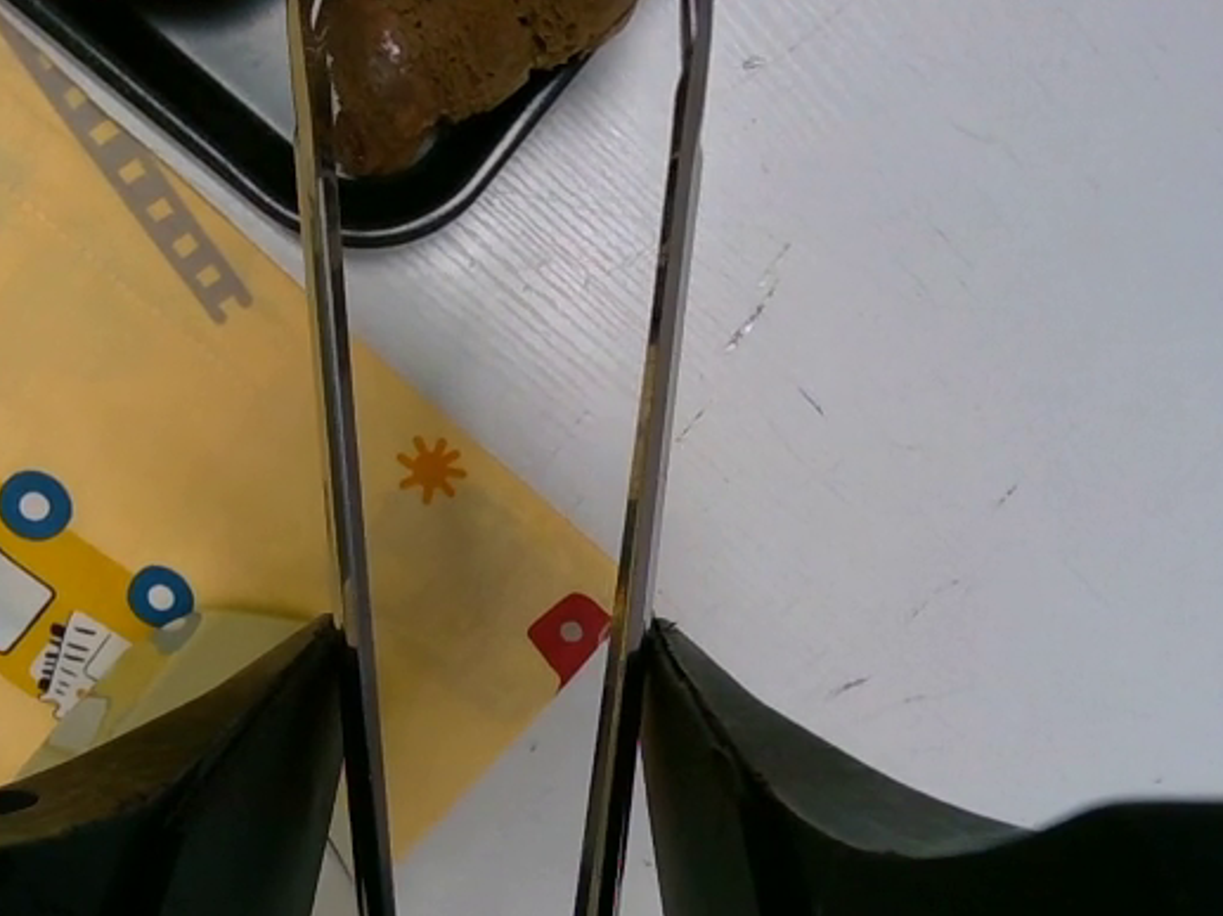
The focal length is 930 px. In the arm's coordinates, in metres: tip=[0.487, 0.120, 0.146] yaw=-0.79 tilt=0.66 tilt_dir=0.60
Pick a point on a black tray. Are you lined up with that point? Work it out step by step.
Black tray: at (192, 57)
Where the gripper would land if lowered straight down: (455, 485)
Error right in the picture ~ -0.065 m
Error up in the picture ~ 0.112 m
Picture right, in the arm's axes = (cos(yaw), sin(yaw)) = (cos(-0.79), sin(-0.79)) = (0.704, -0.710)
Picture up, in the arm's axes = (-sin(yaw), cos(yaw)) = (0.710, 0.704)
Move = error right * picture right + error up * picture up = -0.065 * (0.704, -0.710) + 0.112 * (0.710, 0.704) = (0.034, 0.125) m
Target = tip + move = (0.487, 0.120) + (0.034, 0.125) = (0.521, 0.245) m
Length of the move = sqrt(0.034**2 + 0.125**2) = 0.130 m
Lined up (within 0.02 m)? 0.130 >= 0.02, so no
